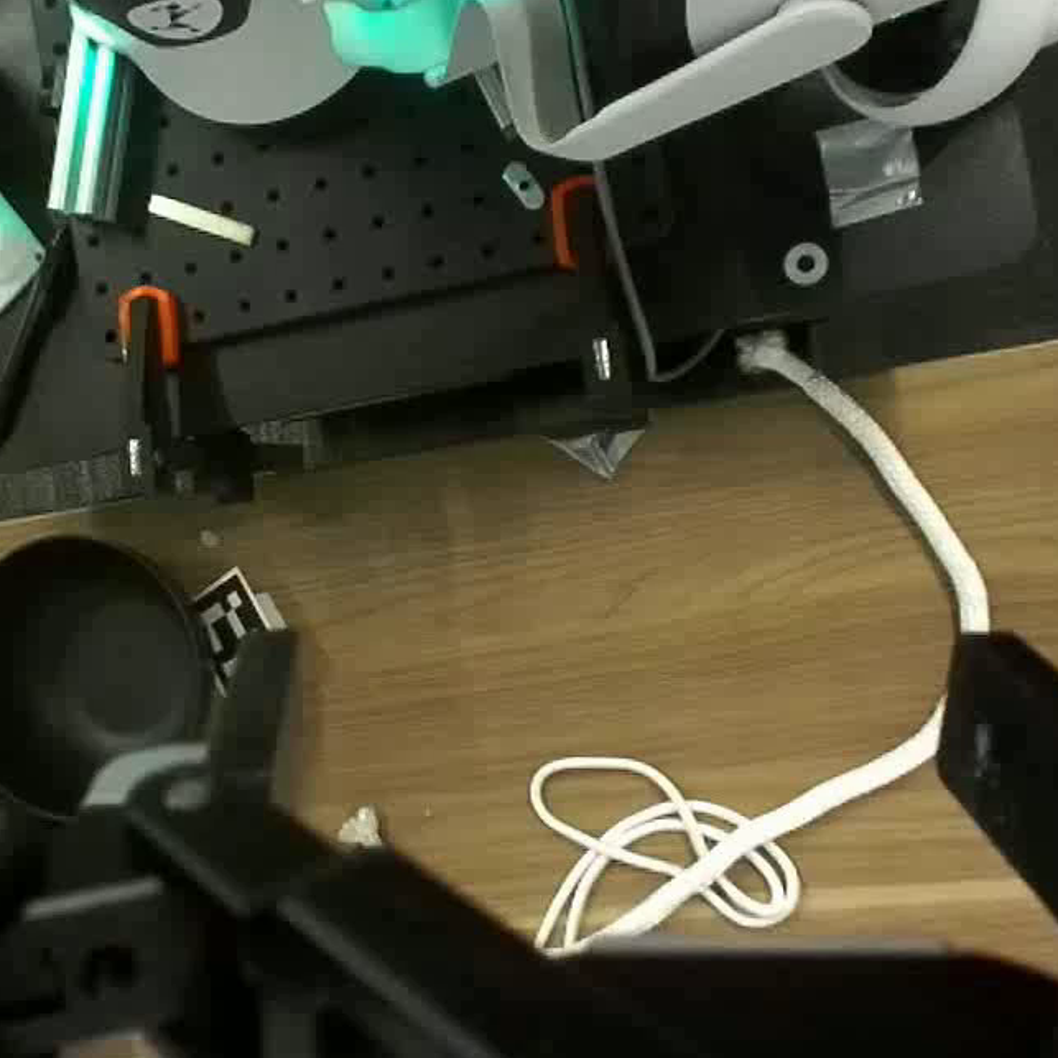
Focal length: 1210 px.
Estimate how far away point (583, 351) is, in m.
0.586
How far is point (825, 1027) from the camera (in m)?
0.087
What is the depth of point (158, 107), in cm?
63.7
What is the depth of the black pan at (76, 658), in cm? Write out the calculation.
Real size ≈ 14.6 cm
Edge pixels: (6, 556), (124, 752)
Apparent size = √((124 − 6)² + (752 − 556)²) = 229 px
Depth = focal length × real size / apparent size = 1210 × 14.6 / 229 = 77.1 cm
